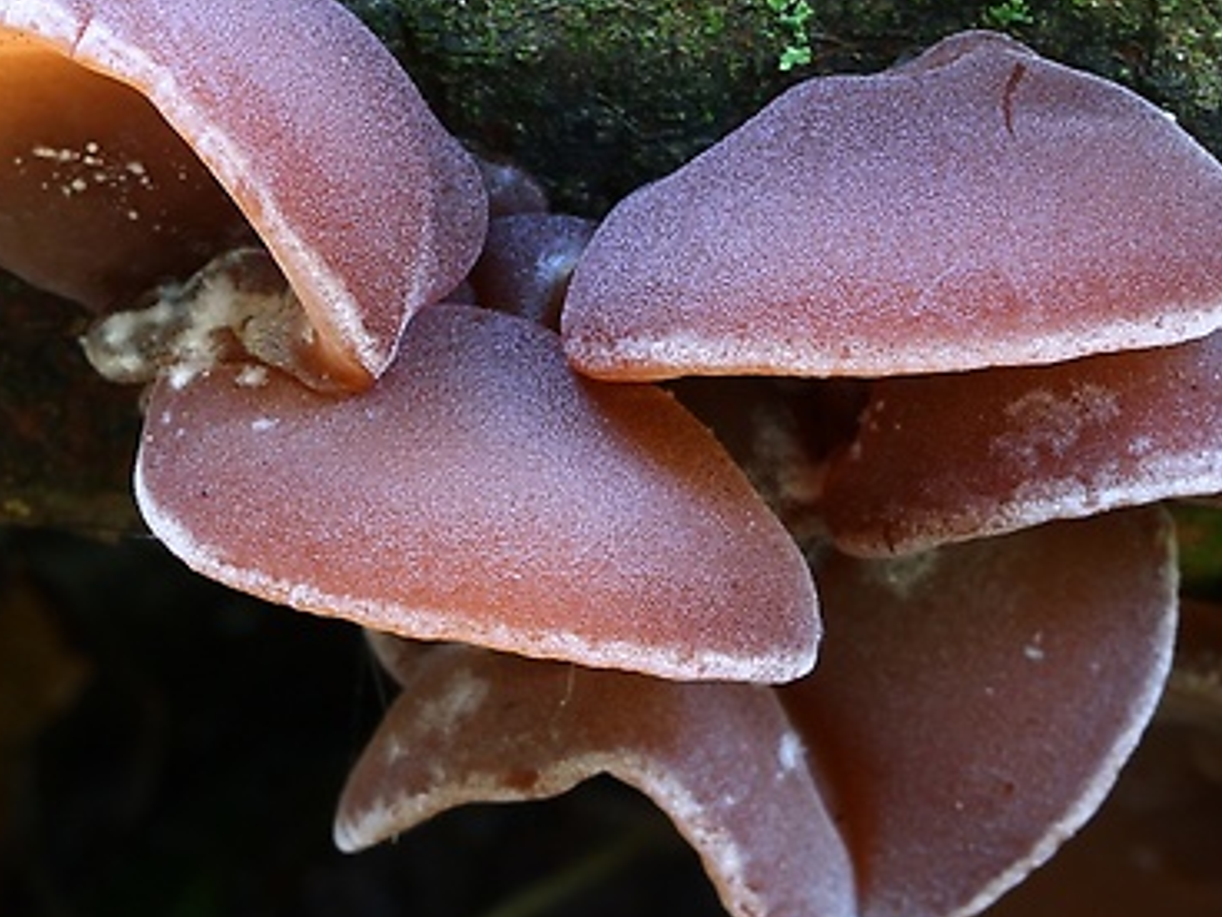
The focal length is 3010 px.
Can you measure pixel (861, 473) to the cup-shaped mushroom cap at pixel (835, 749)? In centimeters, please. Roughly is fine.
Roughly 2 cm in a straight line.
Let me know the depth of pixel (951, 217). In centimeters, please. Roughly is fine.
Somewhere near 16 cm.
How far away from the viewer does the cup-shaped mushroom cap at pixel (835, 749) sit? In centimeters, please. Roughly is fine.
19 cm, roughly.
How much distance lies between pixel (532, 244) and pixel (951, 217), point to point? In centimeters, please. Roughly is fine.
It's about 3 cm.
